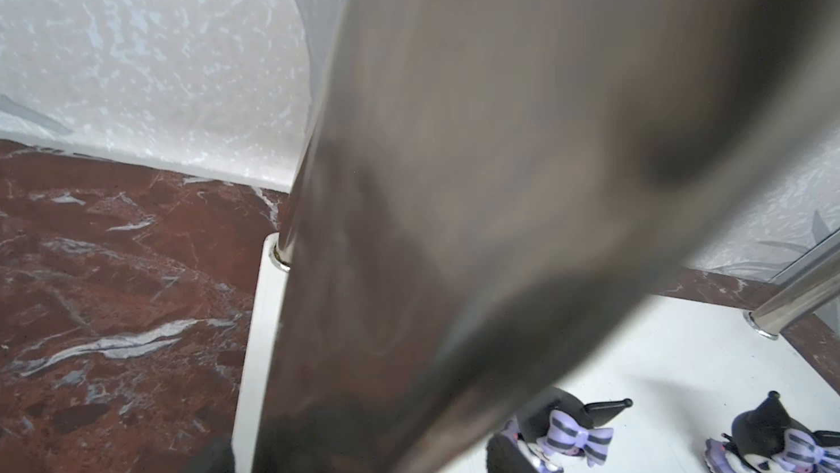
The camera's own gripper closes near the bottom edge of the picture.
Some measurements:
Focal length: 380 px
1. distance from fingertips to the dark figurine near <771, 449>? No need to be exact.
~26 cm.
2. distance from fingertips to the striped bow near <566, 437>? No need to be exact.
~12 cm.
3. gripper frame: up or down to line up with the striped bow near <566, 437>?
Down.
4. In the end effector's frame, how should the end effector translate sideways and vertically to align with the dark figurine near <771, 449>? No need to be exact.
22 cm to the right; 10 cm down.
